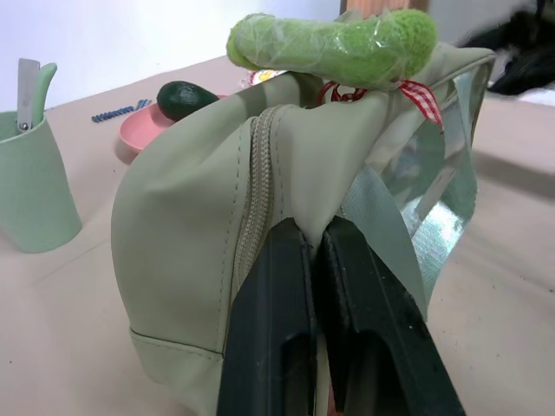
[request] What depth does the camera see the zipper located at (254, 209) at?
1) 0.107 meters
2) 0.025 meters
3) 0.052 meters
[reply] 1
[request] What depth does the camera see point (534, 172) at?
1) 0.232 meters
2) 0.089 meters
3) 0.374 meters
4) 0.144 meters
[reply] 3
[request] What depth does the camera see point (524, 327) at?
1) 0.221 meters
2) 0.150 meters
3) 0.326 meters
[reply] 1
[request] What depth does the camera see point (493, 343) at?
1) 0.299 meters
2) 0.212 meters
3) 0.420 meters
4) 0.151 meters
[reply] 2
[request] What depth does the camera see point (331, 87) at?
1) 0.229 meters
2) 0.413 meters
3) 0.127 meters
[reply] 3
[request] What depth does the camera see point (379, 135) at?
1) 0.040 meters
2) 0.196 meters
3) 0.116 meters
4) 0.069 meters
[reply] 3
